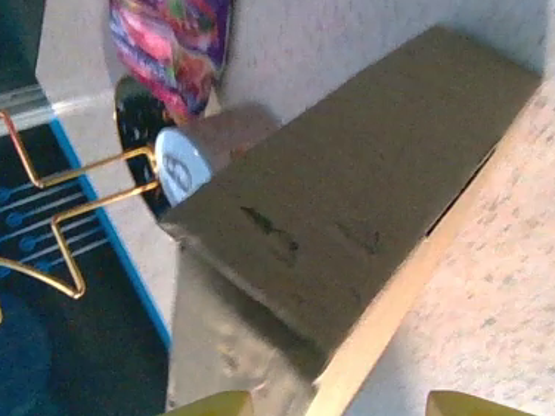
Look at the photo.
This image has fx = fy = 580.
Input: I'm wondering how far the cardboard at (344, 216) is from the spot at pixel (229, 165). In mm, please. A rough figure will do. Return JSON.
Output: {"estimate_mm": 34}
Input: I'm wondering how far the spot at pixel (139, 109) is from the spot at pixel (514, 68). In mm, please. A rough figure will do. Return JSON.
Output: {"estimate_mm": 350}
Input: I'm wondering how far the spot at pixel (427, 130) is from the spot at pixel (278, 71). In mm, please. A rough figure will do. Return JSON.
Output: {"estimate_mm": 195}
